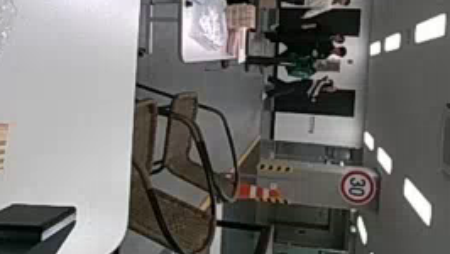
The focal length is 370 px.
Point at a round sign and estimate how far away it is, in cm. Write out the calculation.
Pixel: (357, 185)
Edge pixels: (340, 187), (376, 187)
Span in pixels = 376 - 340 = 36 px
Real span ≈ 44.5 cm
Distance = focal length · real span / span in pixels = 370 · 44.5 / 36 = 457.4 cm
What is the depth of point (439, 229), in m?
4.235
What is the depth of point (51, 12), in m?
0.441
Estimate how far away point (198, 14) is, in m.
1.273
